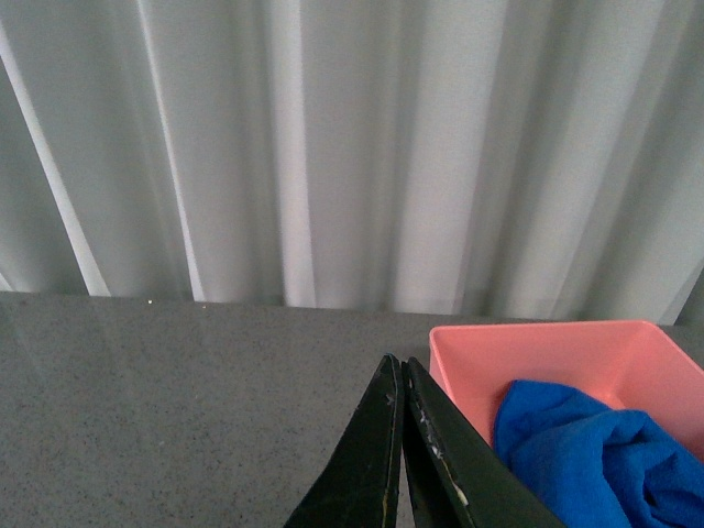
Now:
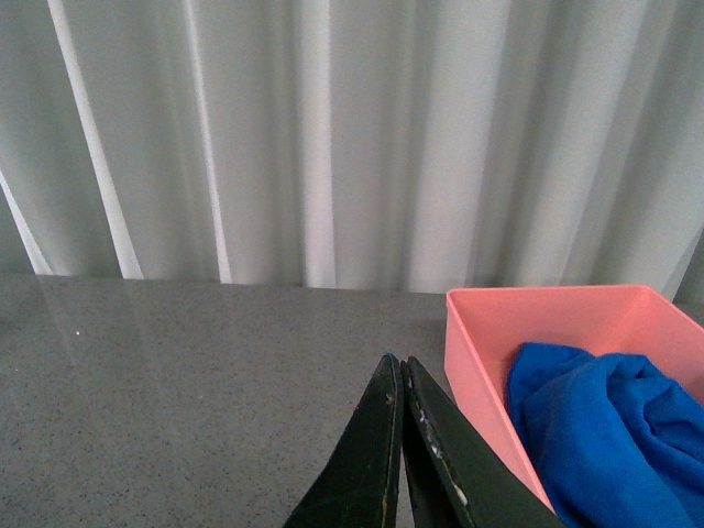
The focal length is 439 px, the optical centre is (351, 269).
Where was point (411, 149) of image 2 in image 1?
[397, 161]
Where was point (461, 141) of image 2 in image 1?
[450, 156]
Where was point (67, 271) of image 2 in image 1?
[28, 287]
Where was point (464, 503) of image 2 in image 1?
on the gripper
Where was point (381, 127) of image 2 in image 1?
[362, 138]
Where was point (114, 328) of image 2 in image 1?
[74, 356]
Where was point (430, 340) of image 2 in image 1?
hidden
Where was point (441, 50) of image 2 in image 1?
[429, 56]
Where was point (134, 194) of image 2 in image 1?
[94, 208]
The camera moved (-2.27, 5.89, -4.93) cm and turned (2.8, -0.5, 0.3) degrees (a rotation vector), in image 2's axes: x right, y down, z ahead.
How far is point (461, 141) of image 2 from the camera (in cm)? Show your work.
In image 1: (450, 156)
Lens distortion: small
Corrected for the turn = (450, 156) rotated by (-2.8, 0.5, -0.3) degrees = (452, 178)
Shift in y = 178 - 141 = 37 px
Pixels from centre = 178 - 269 = -91 px
Depth = (focal length * move down - pixels from centre * move ahead) / shift = (439 * 5.89 - (-91) * (-4.93)) / 37 = (2585.71 - 448.63) / 37 = 2137.08 / 37 = 57.8 cm
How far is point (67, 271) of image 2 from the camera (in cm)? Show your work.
In image 1: (28, 287)
Lens distortion: small
Corrected for the turn = (28, 287) rotated by (-2.8, 0.5, -0.3) degrees = (33, 310)
Shift in y = 310 - 271 = 39 px
Pixels from centre = 310 - 269 = 41 px
Depth = (focal length * move down - pixels from centre * move ahead) / shift = (439 * 5.89 - 41 * (-4.93)) / 39 = (2585.71 - (-202.13)) / 39 = 2787.84 / 39 = 71.5 cm
